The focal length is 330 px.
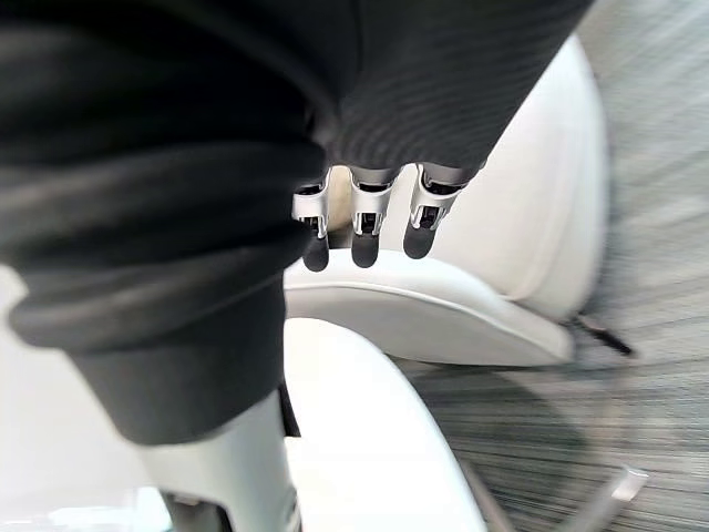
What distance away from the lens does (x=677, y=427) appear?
49.1 cm

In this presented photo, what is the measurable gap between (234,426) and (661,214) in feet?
2.603

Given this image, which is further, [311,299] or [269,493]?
[311,299]

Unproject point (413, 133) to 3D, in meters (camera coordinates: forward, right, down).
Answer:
(0.076, 0.016, -0.034)

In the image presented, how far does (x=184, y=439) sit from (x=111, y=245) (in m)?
0.034

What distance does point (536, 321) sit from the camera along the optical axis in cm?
44.0

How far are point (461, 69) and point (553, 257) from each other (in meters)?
0.414

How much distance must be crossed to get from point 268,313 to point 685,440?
70.3 centimetres

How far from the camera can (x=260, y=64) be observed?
0.146 ft

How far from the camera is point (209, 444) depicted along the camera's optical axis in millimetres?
58

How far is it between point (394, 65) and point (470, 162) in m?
0.043

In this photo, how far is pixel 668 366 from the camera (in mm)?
520

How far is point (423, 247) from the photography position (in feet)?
0.563

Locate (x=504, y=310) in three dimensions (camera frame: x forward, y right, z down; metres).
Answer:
(0.412, 0.197, 0.038)

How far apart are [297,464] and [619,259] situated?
68.5 cm

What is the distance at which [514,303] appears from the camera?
42.2 cm

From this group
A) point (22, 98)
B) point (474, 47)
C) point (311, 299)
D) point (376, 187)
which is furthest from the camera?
point (311, 299)

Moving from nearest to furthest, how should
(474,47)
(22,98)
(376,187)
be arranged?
(22,98), (474,47), (376,187)

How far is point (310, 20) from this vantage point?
0.144 feet

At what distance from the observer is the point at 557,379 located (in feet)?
2.156

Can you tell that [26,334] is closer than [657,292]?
Yes

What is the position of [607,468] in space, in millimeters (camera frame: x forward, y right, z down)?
(550, 437, 314)
